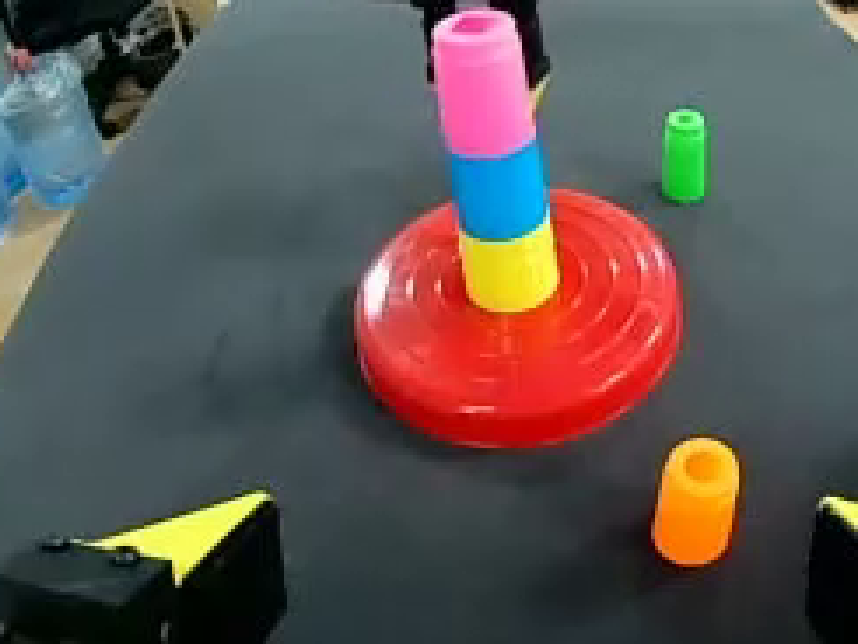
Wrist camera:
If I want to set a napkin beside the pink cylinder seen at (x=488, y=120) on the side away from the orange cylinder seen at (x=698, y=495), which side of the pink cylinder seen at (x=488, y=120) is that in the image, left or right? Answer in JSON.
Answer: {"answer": "left"}
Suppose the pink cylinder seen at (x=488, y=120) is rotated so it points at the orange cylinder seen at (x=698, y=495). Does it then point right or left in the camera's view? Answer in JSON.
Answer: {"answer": "right"}
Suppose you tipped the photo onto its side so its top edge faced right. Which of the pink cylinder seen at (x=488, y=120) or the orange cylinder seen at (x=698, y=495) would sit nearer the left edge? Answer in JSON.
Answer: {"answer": "the orange cylinder"}
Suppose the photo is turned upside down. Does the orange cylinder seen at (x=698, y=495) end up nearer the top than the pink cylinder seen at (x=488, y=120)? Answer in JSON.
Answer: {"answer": "yes"}
